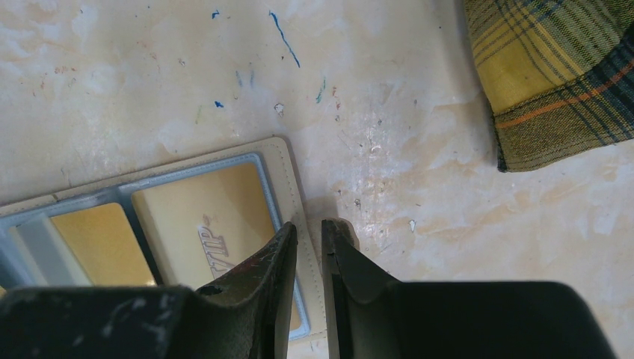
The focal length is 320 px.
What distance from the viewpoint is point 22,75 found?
0.424ft

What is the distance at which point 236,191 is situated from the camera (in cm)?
14.5

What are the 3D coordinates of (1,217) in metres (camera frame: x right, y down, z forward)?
(-0.137, 0.016, 0.139)

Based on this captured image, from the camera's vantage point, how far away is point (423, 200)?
0.157 m

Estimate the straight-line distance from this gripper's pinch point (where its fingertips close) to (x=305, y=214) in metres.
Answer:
0.007

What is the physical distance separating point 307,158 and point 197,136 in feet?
0.162

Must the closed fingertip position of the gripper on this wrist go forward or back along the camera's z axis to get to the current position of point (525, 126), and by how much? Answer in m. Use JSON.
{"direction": "back", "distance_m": 0.028}

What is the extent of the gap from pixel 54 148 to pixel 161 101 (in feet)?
0.166

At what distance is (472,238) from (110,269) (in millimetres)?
175

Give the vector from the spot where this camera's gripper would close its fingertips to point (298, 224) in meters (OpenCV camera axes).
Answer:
(-0.005, 0.000, 0.005)

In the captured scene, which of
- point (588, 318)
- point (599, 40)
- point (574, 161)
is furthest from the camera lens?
point (574, 161)

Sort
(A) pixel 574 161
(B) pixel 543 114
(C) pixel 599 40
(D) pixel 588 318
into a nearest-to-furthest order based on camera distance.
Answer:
1. (D) pixel 588 318
2. (C) pixel 599 40
3. (B) pixel 543 114
4. (A) pixel 574 161

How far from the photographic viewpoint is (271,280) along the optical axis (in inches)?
3.22

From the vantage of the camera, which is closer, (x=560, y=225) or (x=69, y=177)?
(x=69, y=177)

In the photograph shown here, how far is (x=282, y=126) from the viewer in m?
0.143

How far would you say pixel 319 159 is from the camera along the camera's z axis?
0.485 ft

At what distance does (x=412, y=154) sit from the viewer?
5.94 inches

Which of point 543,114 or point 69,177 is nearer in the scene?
point 543,114

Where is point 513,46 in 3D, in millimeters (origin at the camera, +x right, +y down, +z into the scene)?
(67, -46, 109)

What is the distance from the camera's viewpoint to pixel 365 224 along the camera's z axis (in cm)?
15.8

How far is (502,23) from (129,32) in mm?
139

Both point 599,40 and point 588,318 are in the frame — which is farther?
point 599,40

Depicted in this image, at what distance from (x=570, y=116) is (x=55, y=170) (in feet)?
0.667

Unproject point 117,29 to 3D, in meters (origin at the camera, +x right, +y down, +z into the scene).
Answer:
(-0.080, -0.061, 0.128)

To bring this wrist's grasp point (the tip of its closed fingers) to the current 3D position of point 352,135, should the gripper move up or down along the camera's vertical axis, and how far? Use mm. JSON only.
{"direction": "up", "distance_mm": 41}

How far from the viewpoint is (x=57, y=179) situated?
0.140 meters

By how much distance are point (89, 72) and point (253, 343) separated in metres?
0.134
